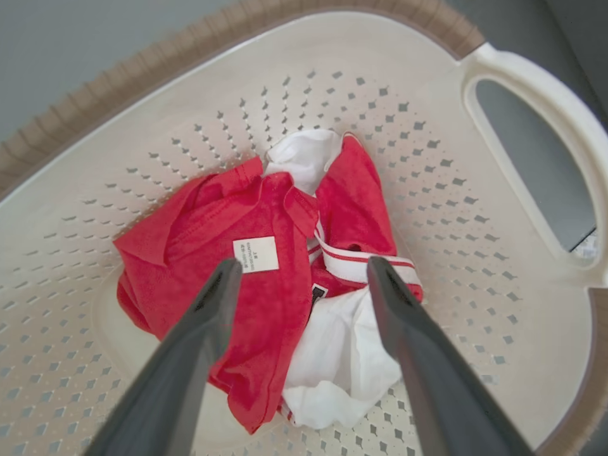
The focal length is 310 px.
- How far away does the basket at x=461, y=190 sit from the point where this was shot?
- approx. 164 millimeters
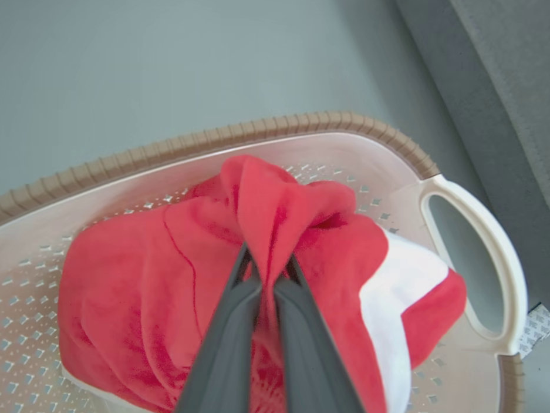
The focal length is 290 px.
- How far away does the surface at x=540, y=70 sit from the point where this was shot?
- approx. 230 millimeters
